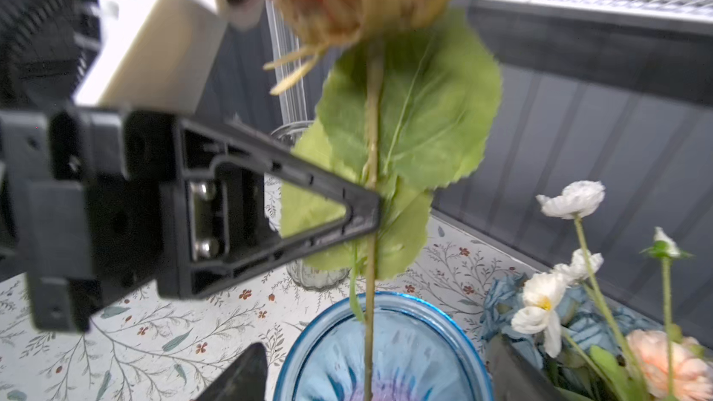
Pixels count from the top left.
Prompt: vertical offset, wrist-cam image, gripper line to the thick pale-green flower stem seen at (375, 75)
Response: Approximately 8 cm up.

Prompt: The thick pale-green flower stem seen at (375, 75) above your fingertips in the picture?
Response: Yes.

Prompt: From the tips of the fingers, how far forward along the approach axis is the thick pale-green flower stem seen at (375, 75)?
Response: Looks like 6 cm.

